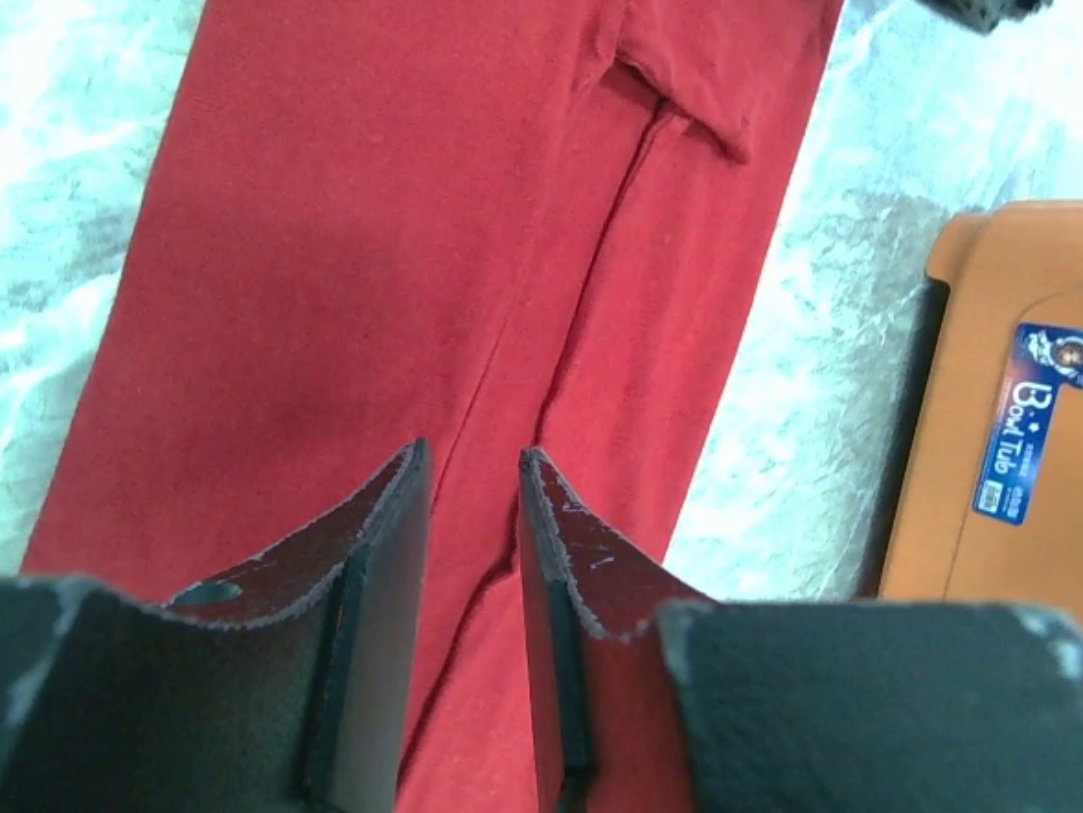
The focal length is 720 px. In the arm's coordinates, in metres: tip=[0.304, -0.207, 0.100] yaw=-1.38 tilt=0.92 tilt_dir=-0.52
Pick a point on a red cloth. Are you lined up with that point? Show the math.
Red cloth: pixel (473, 168)
Where the gripper would land, going straight down: (293, 382)
Error right in the image ≈ 0.066 m
Error up in the image ≈ 0.064 m
Image right, in the arm's axes = (cos(yaw), sin(yaw)) = (cos(-1.38), sin(-1.38)) = (0.190, -0.982)
Image up, in the arm's axes = (-sin(yaw), cos(yaw)) = (0.982, 0.190)
Move = error right × image right + error up × image up = 0.066 × (0.190, -0.982) + 0.064 × (0.982, 0.190) = (0.075, -0.053) m
New position = tip + move = (0.304, -0.207) + (0.075, -0.053) = (0.379, -0.260) m
Length of the move = √(0.075² + (-0.053)²) = 0.092 m
Lined up (within 0.02 m)? 0.092 ≥ 0.02, so no
